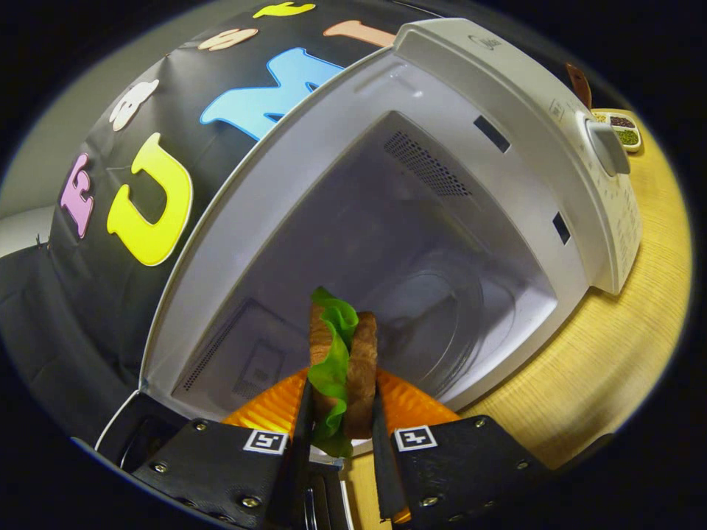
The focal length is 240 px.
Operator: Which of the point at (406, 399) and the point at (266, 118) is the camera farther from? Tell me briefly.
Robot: The point at (266, 118).
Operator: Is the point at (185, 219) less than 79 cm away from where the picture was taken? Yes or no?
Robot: yes
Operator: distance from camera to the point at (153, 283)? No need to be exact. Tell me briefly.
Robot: Estimated at 43 cm.
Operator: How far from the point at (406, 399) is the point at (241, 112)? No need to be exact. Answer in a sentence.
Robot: It's about 60 cm.
